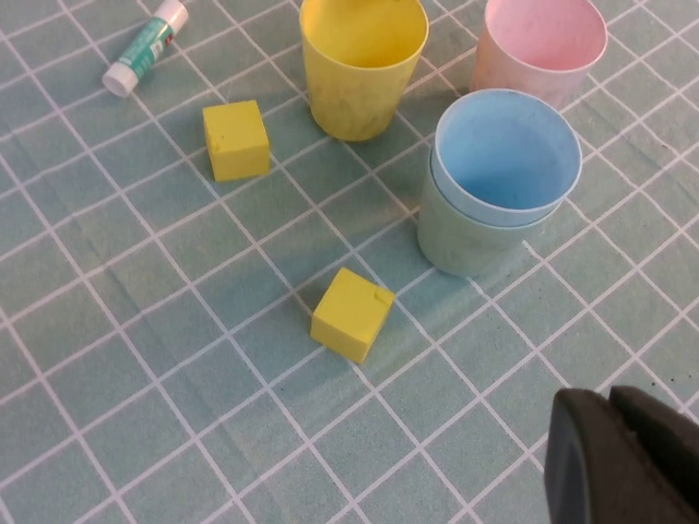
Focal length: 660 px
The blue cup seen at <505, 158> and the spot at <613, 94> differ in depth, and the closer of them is the blue cup seen at <505, 158>.
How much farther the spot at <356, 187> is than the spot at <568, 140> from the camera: 9 cm.
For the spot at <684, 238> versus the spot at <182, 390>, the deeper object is the spot at <684, 238>.
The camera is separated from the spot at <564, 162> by 36 cm.
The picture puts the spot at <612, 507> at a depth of 8 cm.
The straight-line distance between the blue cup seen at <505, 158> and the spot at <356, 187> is 10 cm.
